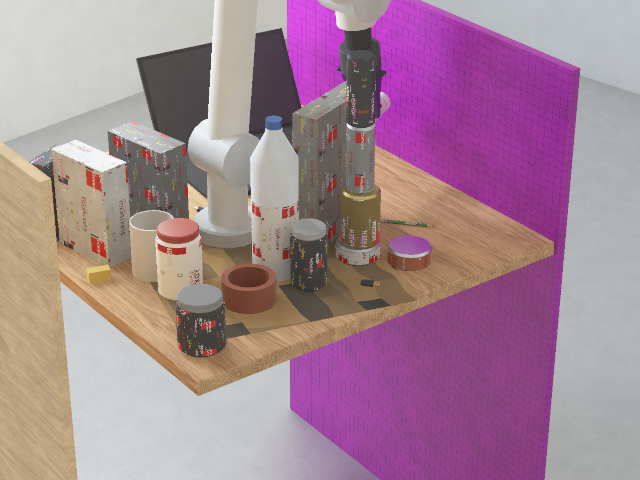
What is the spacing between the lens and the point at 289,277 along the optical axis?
2926 millimetres

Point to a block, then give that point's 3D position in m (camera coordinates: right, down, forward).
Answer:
[98, 274], at (-0.411, 0.064, 2.910)

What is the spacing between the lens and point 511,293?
321.4cm

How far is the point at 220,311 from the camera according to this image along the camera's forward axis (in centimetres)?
266.2

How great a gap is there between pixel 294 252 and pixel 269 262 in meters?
0.07

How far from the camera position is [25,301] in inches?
95.98

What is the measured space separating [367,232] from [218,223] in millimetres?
302

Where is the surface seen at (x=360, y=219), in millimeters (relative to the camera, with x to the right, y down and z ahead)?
(76, -38, 2926)

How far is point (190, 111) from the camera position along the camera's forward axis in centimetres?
340.2

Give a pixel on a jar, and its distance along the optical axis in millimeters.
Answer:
[308, 255], 2845 millimeters

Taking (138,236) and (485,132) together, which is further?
(485,132)

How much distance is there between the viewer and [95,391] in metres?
4.18

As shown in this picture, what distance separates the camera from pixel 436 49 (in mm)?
3184

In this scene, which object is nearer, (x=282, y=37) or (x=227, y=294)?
(x=227, y=294)

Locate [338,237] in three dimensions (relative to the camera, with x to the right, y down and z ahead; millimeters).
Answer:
(35, -5, 3001)

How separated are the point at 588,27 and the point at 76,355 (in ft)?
8.71

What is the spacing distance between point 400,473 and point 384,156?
0.82m

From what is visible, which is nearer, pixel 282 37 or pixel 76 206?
pixel 76 206

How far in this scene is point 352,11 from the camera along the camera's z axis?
301.5 centimetres
